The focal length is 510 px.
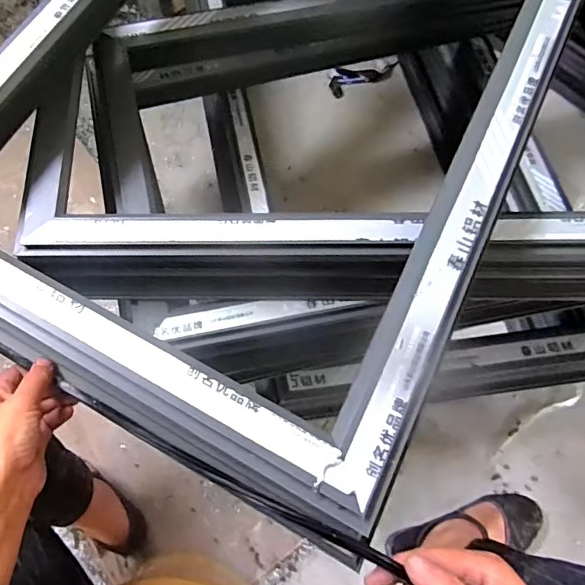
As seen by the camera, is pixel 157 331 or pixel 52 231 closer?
pixel 52 231

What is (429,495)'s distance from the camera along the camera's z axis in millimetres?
912

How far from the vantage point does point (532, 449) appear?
3.213 feet

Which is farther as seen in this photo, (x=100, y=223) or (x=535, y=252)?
(x=535, y=252)

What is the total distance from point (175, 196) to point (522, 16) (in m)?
0.700

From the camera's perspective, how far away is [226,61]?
0.784 m

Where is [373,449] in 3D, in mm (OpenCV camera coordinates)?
(50, 109, 382)

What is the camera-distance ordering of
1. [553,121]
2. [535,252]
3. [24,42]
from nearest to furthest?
1. [24,42]
2. [535,252]
3. [553,121]

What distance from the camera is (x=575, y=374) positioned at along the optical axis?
2.805 feet

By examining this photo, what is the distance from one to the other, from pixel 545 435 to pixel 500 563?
65.8 centimetres

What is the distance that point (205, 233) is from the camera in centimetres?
51.1

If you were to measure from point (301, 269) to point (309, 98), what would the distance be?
725 millimetres

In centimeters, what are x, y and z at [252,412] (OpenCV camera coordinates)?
(-3.5, 8.7, 37.5)

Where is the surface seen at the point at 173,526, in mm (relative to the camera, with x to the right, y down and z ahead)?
(-205, 384, 825)

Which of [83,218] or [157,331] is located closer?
[83,218]

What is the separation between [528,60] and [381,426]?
38.3cm

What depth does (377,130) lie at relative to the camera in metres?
1.163

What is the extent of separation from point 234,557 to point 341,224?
0.579 m

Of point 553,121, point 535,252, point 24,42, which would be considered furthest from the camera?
point 553,121

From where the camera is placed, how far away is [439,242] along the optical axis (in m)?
0.452

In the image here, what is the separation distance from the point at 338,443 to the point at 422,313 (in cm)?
12.1

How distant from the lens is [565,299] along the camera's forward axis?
0.711 meters

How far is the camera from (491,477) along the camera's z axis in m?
0.950
